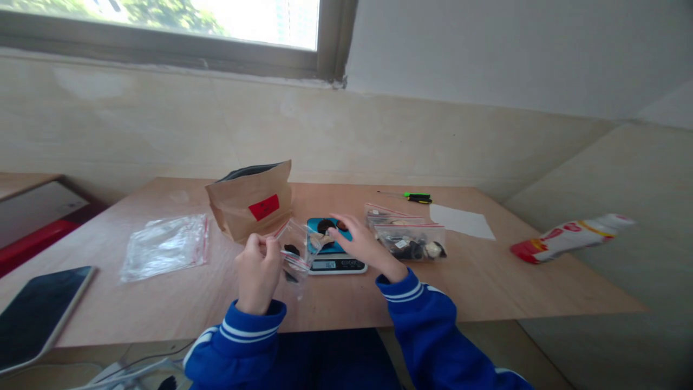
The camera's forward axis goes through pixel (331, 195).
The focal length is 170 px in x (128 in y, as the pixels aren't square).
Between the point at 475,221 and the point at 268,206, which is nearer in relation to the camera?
the point at 268,206

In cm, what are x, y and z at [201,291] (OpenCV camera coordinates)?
(-23.2, 22.8, 30.9)

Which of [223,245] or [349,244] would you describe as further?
[223,245]

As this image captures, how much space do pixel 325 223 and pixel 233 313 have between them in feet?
0.886

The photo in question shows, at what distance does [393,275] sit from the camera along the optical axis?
249 millimetres

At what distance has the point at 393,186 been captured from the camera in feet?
2.191

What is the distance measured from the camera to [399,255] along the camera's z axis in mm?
379

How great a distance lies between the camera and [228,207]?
31.8 centimetres

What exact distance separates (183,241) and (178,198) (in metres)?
0.210

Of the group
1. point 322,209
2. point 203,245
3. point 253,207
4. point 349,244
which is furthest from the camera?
point 322,209

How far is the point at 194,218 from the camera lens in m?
0.432

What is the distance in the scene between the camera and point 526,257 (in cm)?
41.8

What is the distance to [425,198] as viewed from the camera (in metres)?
0.618

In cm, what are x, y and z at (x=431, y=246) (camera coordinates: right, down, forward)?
(22.3, 14.9, 38.4)

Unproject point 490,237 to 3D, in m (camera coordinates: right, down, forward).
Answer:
(0.449, 0.156, 0.487)

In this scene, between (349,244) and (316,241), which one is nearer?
(349,244)

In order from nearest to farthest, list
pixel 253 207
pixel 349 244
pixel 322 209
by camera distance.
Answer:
pixel 349 244
pixel 253 207
pixel 322 209

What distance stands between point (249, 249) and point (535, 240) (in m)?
0.619

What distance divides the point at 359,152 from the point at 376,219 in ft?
0.935

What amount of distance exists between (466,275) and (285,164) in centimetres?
51.6

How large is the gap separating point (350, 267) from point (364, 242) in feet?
0.427

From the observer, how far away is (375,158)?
578 mm

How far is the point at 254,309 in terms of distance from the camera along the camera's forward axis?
0.205 m
